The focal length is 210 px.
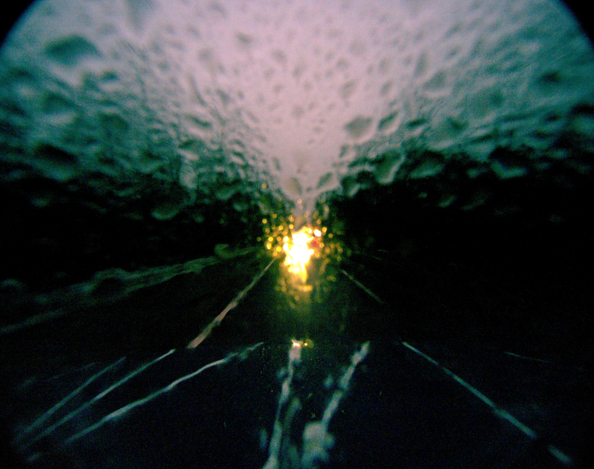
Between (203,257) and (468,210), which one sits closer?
(468,210)

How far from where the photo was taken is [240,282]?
7.87 m

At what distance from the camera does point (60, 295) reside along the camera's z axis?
22.6 feet

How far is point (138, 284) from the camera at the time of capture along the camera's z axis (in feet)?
26.4

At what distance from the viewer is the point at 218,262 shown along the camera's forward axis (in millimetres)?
14609

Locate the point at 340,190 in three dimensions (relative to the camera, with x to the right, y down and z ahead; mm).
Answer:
(12558, -13816, 62123)

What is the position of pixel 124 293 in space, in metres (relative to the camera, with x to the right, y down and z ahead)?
(-5.69, 1.85, 6.82)

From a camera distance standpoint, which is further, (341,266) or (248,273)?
(341,266)

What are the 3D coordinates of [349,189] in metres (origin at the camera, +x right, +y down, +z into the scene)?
(15.10, -13.80, 61.16)

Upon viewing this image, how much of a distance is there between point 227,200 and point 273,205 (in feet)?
85.6

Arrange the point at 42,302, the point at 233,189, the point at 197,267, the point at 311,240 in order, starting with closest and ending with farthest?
the point at 42,302 → the point at 197,267 → the point at 233,189 → the point at 311,240

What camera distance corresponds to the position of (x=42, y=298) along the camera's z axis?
21.5 feet

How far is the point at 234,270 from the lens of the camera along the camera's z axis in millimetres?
11210

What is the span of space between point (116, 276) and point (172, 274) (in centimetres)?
247

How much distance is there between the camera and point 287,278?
806 centimetres

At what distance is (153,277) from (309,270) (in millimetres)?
7100

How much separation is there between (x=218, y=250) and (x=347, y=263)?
49.2 feet

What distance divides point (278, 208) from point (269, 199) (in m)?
3.63

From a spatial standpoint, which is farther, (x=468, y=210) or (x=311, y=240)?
(x=311, y=240)

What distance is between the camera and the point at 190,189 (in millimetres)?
33183

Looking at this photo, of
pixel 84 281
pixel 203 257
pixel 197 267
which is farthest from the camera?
pixel 203 257

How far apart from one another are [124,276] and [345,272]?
1031 centimetres

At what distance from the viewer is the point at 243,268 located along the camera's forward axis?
37.8ft
